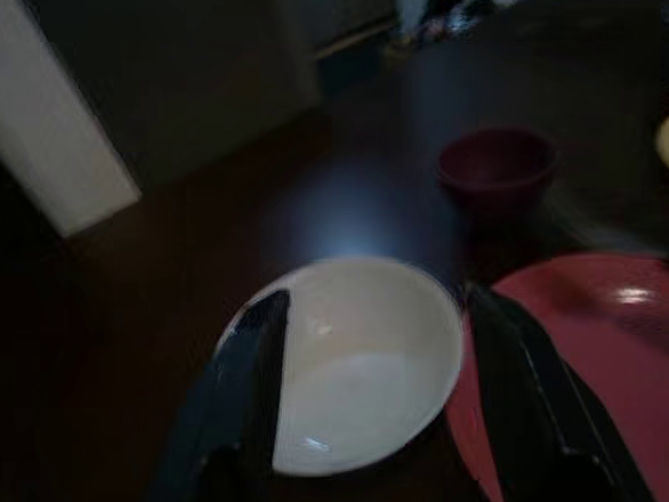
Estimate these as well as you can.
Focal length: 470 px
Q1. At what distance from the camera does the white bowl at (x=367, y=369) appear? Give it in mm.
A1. about 299 mm

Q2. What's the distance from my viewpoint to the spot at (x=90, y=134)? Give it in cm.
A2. about 83.5 cm

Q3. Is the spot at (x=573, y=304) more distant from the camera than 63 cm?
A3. no

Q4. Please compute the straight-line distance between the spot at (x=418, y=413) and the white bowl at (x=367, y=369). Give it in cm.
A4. about 5.4 cm

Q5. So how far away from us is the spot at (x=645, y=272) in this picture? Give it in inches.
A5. about 11.7 in

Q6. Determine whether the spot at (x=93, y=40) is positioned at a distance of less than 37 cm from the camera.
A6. no

